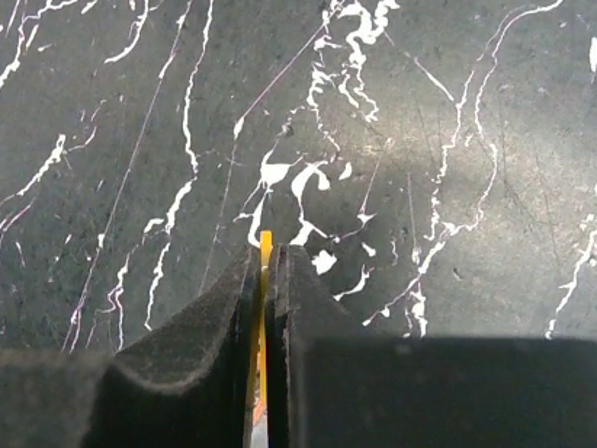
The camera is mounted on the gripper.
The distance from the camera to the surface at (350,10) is 18 centimetres.
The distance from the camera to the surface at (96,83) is 20 centimetres.
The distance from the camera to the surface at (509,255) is 18 centimetres.
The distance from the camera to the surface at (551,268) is 18 centimetres.
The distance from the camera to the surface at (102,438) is 4 centimetres.
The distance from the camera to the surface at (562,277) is 18 centimetres.
